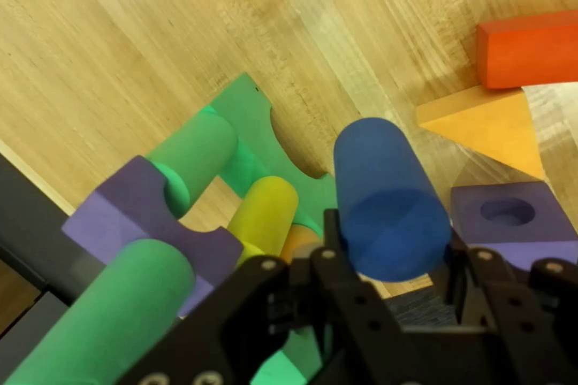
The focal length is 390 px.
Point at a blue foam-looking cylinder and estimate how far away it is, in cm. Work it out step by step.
Location: (392, 212)
Endpoints: (339, 212), (432, 186)
Apparent size = sqrt((432 - 339)^2 + (212 - 186)^2) = 97 px
Real size: about 3.5 cm
Depth = focal length * real size / apparent size = 390 * 3.5 / 97 = 14.1 cm
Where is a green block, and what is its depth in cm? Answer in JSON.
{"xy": [118, 318], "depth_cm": 14.3}
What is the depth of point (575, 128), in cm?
30.2
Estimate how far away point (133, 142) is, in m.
0.387
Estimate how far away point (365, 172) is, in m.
0.153
